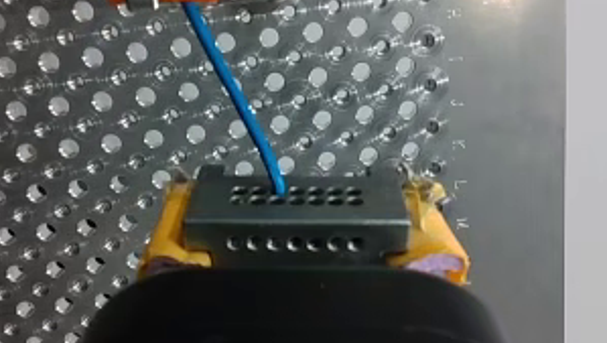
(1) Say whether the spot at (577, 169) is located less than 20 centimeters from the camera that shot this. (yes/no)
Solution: No.
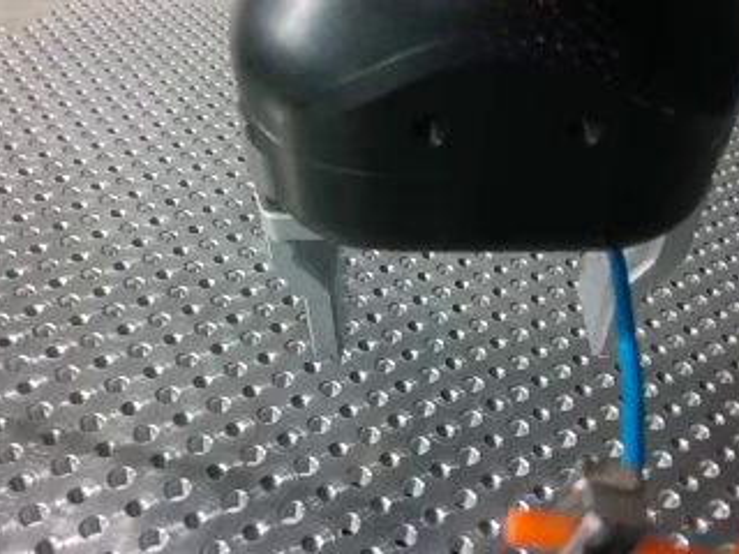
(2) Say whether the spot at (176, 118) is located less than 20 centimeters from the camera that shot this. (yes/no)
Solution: No.
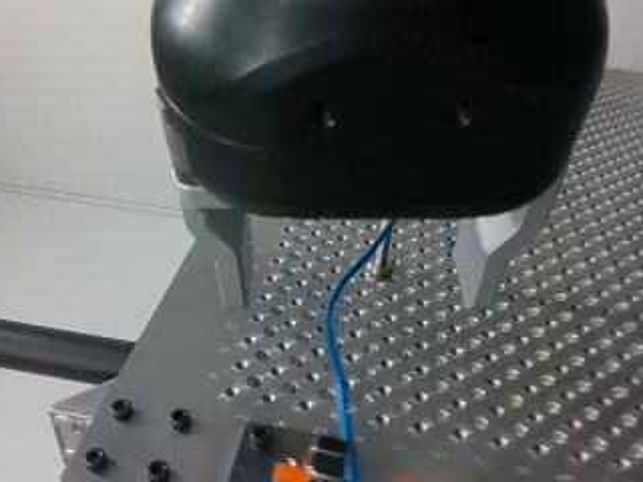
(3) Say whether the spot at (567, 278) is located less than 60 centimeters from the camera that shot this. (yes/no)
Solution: Yes.
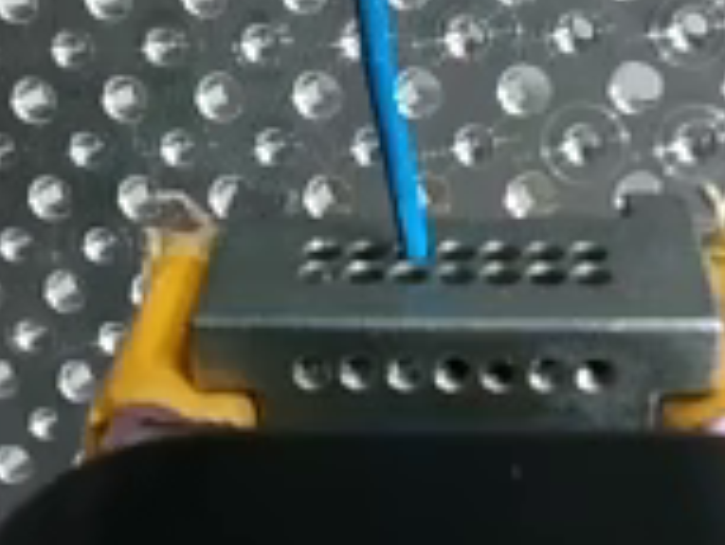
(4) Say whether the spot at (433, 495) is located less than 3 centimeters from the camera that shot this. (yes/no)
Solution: No.
